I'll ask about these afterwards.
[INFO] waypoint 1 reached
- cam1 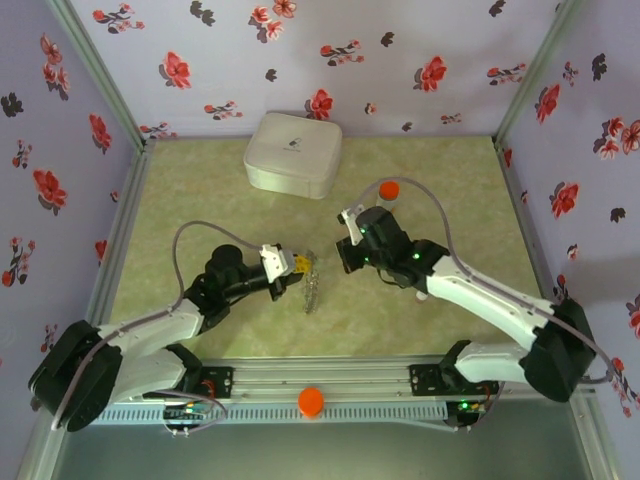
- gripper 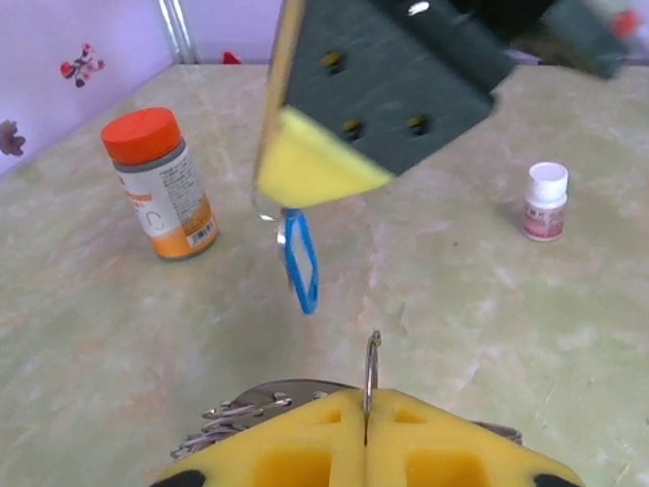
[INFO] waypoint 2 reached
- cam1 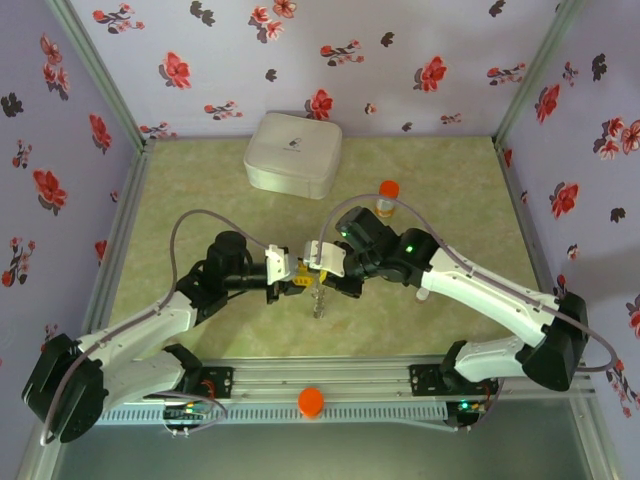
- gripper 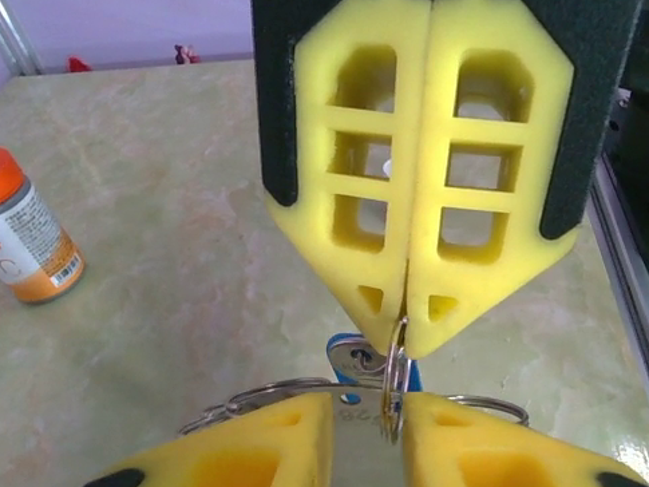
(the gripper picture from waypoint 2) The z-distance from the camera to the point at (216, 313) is 37.4cm.
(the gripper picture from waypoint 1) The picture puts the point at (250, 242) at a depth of 42.7cm.
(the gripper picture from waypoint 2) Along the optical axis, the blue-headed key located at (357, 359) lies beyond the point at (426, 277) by 2.4cm.
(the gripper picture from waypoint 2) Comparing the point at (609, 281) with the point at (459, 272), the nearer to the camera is the point at (459, 272).
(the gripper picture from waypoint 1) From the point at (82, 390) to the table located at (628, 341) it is 32.9cm.
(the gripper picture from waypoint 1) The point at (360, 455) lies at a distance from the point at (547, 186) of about 31.4cm.
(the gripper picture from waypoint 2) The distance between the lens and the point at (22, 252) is 37.6cm.
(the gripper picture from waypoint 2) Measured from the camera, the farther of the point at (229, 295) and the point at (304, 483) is the point at (229, 295).
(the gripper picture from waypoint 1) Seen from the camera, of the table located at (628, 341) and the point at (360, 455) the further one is the table located at (628, 341).
